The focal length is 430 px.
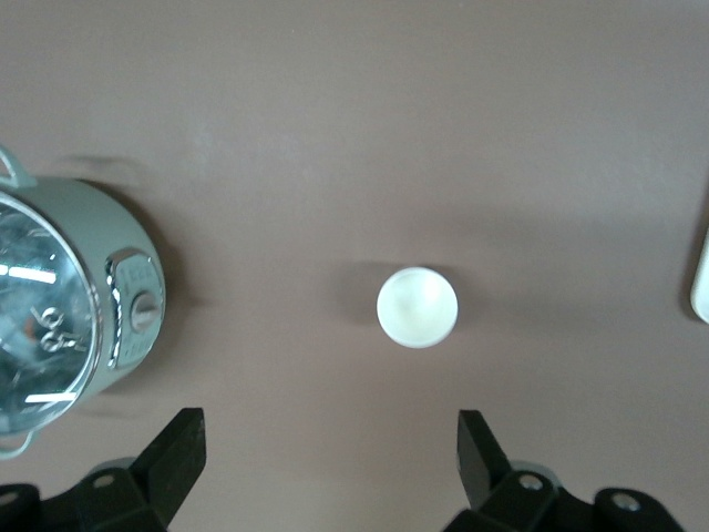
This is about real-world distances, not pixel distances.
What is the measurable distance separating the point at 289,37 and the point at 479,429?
17.57 inches

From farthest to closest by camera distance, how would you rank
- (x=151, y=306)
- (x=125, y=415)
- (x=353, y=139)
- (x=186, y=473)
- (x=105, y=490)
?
(x=125, y=415)
(x=353, y=139)
(x=151, y=306)
(x=186, y=473)
(x=105, y=490)

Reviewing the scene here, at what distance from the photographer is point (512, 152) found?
45.9 cm

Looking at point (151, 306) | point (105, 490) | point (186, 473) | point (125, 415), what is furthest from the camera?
point (125, 415)

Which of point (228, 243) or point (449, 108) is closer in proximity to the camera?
point (449, 108)

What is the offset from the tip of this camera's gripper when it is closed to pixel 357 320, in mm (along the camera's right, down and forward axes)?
(9, -4, 338)

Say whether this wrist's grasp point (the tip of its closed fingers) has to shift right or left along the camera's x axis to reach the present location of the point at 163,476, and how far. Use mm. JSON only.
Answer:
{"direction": "left", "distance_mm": 45}

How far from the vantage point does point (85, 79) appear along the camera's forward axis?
46.8 cm

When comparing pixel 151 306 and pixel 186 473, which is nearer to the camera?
pixel 186 473

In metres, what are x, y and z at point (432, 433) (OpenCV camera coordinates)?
(0.091, 0.199, 0.522)

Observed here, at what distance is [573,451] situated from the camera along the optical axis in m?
0.52

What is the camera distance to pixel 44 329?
18.13 inches

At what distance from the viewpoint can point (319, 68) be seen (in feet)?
1.49

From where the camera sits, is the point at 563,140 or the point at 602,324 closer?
the point at 563,140

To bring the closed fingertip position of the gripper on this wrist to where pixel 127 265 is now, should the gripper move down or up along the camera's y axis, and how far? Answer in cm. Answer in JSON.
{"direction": "up", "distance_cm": 6.7}

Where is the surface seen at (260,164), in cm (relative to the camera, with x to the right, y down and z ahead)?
(-10.8, -11.8, 47.5)

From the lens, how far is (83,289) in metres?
0.37

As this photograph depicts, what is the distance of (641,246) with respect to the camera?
1.540 ft

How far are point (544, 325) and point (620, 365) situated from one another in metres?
0.10

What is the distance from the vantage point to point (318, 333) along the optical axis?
508mm

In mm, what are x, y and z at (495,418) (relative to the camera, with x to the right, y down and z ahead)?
(166, 178, 514)

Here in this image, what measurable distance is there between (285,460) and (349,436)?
0.294 feet

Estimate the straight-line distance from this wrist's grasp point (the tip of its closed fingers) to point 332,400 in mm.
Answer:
371

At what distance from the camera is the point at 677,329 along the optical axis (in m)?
0.48

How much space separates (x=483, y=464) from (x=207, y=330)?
45.3 centimetres

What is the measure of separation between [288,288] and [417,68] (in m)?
0.28

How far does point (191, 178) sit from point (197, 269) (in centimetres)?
10.4
